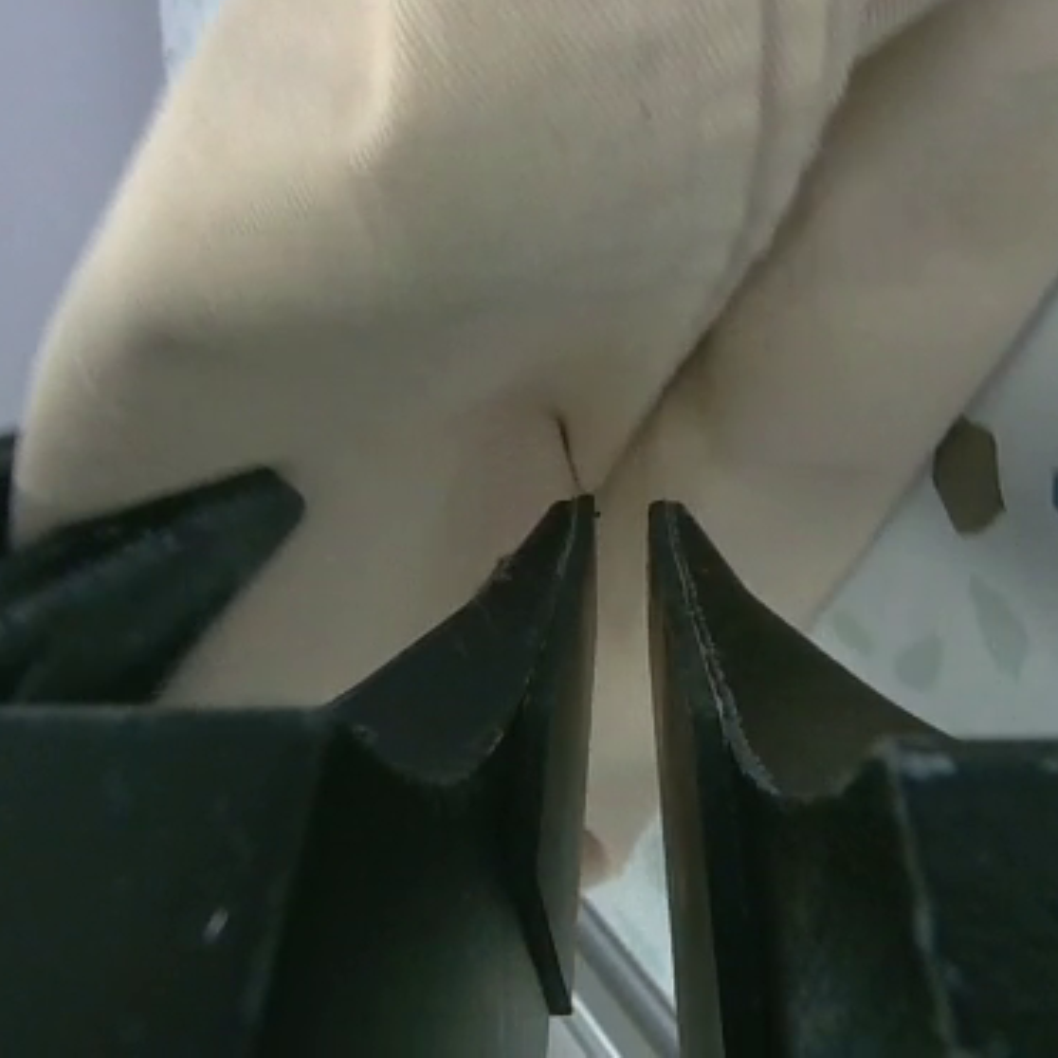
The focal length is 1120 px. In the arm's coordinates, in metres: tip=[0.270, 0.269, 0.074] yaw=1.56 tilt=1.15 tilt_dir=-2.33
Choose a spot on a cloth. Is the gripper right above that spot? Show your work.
Cloth: pixel (678, 69)
Where the gripper would land: (617, 527)
Gap right in the image ≈ 0.040 m
Gap up in the image ≈ 0.055 m
Image right, in the arm's axes = (cos(yaw), sin(yaw)) = (cos(1.56), sin(1.56)) = (0.011, 1.000)
Image up, in the arm's axes = (-sin(yaw), cos(yaw)) = (-1.000, 0.011)
Move = gap right * image right + gap up * image up = 0.040 * (0.011, 1.000) + 0.055 * (-1.000, 0.011) = (-0.055, 0.041) m
New position = tip + move = (0.270, 0.269) + (-0.055, 0.041) = (0.215, 0.310) m
Length of the move = sqrt((-0.055)^2 + 0.041^2) = 0.069 m
Lined up (within 0.02 m)? 0.069 >= 0.02, so no
